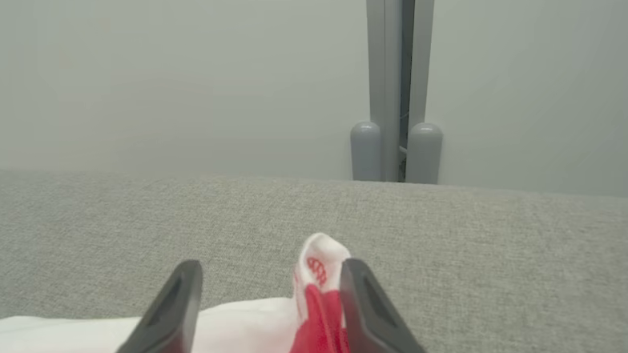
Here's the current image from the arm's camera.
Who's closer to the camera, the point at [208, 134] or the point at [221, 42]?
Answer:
The point at [221, 42].
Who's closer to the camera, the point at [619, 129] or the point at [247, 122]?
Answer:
The point at [619, 129].
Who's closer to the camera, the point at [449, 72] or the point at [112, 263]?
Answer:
The point at [112, 263].
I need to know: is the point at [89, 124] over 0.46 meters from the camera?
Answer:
Yes.
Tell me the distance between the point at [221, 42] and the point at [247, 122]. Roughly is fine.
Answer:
About 0.11 meters.
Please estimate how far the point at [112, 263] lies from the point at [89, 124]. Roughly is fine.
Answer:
About 0.59 meters.
